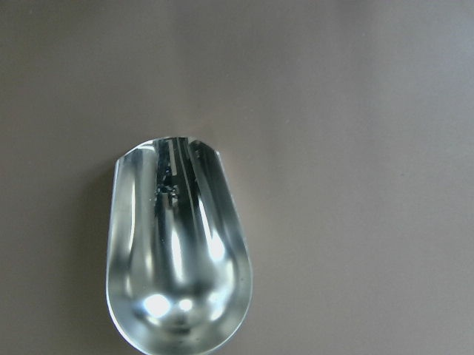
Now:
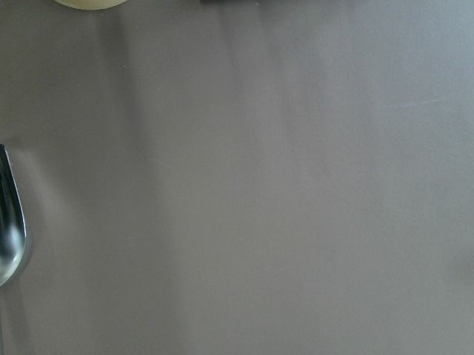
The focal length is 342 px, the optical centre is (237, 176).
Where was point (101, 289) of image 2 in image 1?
[302, 319]
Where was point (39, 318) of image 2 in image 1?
out of view
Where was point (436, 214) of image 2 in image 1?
out of view
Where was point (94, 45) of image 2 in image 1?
out of view
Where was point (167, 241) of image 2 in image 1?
[392, 258]
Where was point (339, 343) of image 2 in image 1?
out of view
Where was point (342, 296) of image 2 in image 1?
out of view
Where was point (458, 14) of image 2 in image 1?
out of view
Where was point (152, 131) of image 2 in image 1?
[389, 112]
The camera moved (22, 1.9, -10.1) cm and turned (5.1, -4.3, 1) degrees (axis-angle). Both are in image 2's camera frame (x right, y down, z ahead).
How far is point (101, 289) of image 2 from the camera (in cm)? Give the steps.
In image 1: (302, 319)
Lens distortion: small
Corrected for the turn = (302, 319) rotated by (-5.1, 4.3, -1) degrees = (335, 358)
Disparity in x = 335 - 101 = 234 px
Pixels from centre = 335 - 237 = 98 px
Depth = (focal length * move right - pixels from centre * move ahead) / disparity = (342 * 22 - 98 * (-10.1)) / 234 = (7524 - (-989.8)) / 234 = 8513.8 / 234 = 36.4 cm
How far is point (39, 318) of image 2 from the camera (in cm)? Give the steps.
In image 1: out of view, so can't triangulate
Estimated depth ~ 36.4 cm
